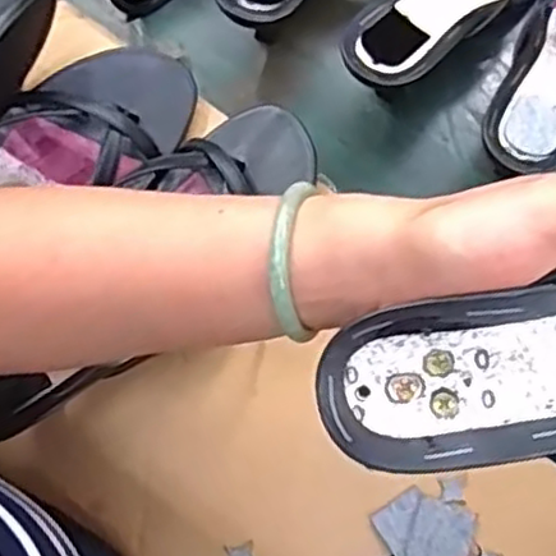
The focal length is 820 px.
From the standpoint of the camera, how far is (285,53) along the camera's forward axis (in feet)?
1.793

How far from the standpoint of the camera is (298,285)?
0.293m

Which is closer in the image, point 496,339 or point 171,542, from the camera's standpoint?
point 496,339

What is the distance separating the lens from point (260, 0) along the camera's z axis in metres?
0.487

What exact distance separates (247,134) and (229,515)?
21.2 cm

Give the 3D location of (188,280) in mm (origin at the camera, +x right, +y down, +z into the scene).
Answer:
(-33, 1, 307)

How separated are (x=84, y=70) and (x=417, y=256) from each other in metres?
0.292

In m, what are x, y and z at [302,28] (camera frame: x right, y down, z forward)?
(0.017, -0.169, 0.550)

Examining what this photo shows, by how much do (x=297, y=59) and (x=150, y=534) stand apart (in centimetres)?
31.2

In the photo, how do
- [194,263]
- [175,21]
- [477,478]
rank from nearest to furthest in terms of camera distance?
[194,263]
[477,478]
[175,21]

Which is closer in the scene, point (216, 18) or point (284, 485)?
point (284, 485)

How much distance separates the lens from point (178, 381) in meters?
0.454

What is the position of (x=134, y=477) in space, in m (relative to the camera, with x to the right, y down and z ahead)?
(-0.076, 0.106, 0.446)

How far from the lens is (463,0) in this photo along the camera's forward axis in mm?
521

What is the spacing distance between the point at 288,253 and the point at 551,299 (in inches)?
3.57

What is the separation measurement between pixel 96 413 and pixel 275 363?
0.330 ft

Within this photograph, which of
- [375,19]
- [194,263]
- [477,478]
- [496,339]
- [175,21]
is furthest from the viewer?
[175,21]

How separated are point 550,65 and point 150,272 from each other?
0.304m

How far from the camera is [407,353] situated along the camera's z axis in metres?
0.276

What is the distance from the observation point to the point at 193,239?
305mm

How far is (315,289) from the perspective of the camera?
0.962 ft

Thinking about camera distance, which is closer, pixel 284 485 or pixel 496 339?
pixel 496 339

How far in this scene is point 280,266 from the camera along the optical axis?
291 mm
